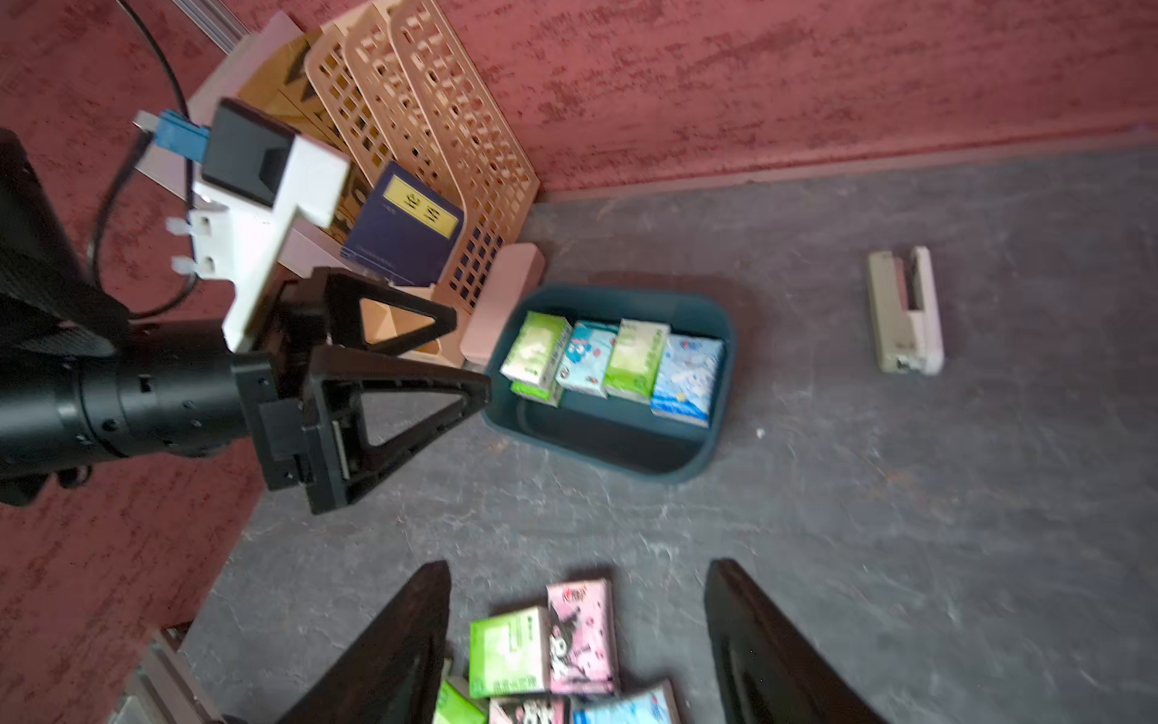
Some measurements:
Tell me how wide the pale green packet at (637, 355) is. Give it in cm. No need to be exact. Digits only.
5

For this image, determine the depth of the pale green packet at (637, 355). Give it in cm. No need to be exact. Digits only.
40

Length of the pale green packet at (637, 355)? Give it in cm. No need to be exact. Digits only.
8

